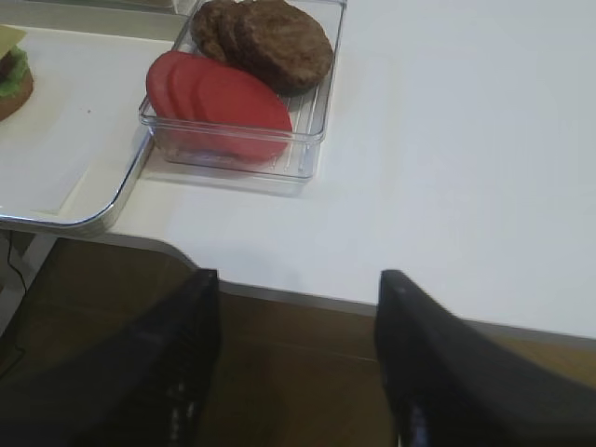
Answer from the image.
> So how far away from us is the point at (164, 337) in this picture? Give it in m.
0.08 metres.
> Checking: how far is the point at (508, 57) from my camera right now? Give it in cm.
Looks like 44 centimetres.
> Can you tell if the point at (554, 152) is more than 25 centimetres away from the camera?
Yes
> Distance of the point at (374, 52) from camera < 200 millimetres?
No
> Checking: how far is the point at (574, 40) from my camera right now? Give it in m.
0.46 metres from the camera.
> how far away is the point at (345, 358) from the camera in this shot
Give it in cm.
The camera is 106 centimetres from the point at (345, 358).
